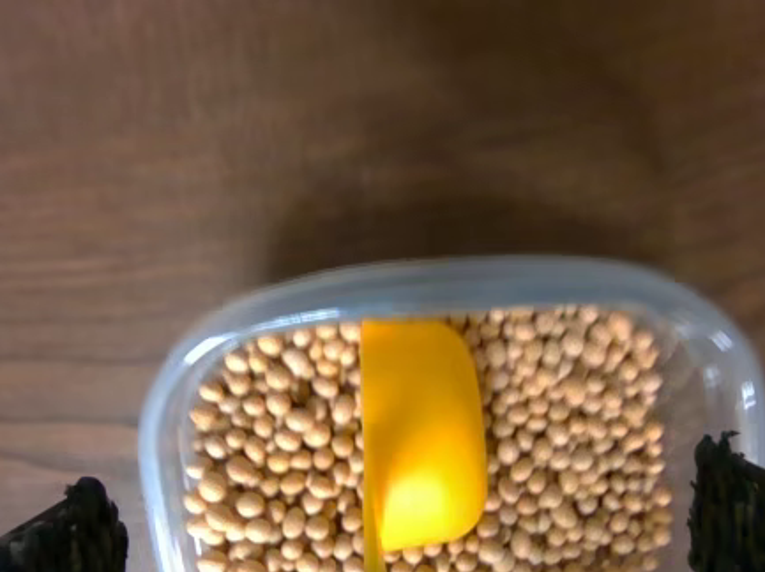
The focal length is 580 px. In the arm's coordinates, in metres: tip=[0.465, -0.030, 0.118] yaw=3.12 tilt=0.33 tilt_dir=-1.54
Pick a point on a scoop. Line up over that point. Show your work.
Scoop: at (421, 403)
Spot straight below the gripper: (390, 436)
Gap right in the image ≈ 0.008 m
Gap up in the image ≈ 0.007 m
Image right, in the arm's axes = (cos(yaw), sin(yaw)) = (cos(3.12), sin(3.12)) = (-1.000, 0.022)
Image up, in the arm's axes = (-sin(yaw), cos(yaw)) = (-0.022, -1.000)
Move = gap right × image right + gap up × image up = 0.008 × (-1.000, 0.022) + 0.007 × (-0.022, -1.000) = (-0.008, -0.007) m
Goal = tip + move = (0.465, -0.030) + (-0.008, -0.007) = (0.457, -0.037) m
Length of the move = √((-0.008)² + (-0.007)²) = 0.011 m
Lined up to begin with (within 0.02 m)? 0.011 < 0.02, so yes
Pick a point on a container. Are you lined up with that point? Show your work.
Container: at (716, 396)
Spot straight below the gripper: (390, 436)
Gap right in the image ≈ 0.084 m
Gap up in the image ≈ 0.009 m
Image right, in the arm's axes = (cos(yaw), sin(yaw)) = (cos(3.12), sin(3.12)) = (-1.000, 0.022)
Image up, in the arm's axes = (-sin(yaw), cos(yaw)) = (-0.022, -1.000)
Move = gap right × image right + gap up × image up = 0.084 × (-1.000, 0.022) + 0.009 × (-0.022, -1.000) = (-0.084, -0.007) m
Goal = tip + move = (0.465, -0.030) + (-0.084, -0.007) = (0.381, -0.037) m
Length of the move = √((-0.084)² + (-0.007)²) = 0.084 m
Lined up (within 0.02 m)? 0.084 ≥ 0.02, so no
